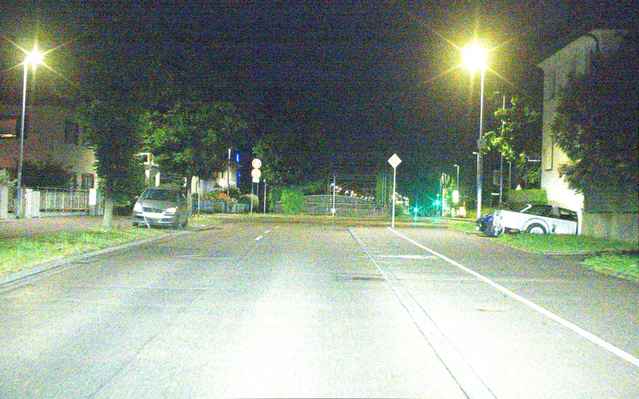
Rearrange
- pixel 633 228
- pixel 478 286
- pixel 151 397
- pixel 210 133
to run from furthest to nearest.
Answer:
1. pixel 210 133
2. pixel 633 228
3. pixel 478 286
4. pixel 151 397

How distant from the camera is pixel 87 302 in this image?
14.6 metres

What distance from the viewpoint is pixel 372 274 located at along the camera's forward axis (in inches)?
815

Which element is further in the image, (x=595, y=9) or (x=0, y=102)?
(x=0, y=102)

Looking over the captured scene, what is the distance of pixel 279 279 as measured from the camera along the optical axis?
62.0ft

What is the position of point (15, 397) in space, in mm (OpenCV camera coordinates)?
(-2214, 1472, 8358)

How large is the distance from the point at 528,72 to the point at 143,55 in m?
36.8

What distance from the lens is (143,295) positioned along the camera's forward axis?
15677mm

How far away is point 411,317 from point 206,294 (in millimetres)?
3516

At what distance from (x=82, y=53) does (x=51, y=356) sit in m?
19.6

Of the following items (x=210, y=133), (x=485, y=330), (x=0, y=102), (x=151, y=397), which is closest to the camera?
(x=151, y=397)

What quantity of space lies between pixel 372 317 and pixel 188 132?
34313 millimetres

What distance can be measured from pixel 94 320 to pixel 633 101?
1794 cm

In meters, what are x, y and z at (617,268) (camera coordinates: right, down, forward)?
(5.46, 1.32, 20.74)

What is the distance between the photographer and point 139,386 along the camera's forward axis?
889 centimetres

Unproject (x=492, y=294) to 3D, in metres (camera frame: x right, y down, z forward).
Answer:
(2.58, 1.45, 16.84)

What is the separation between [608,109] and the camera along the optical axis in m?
27.2

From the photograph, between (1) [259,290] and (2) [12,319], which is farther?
(1) [259,290]

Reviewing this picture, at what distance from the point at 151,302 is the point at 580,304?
574 cm

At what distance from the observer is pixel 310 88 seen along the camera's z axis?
253ft

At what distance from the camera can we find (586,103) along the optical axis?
30.7 m

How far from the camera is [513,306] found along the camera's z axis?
1503cm
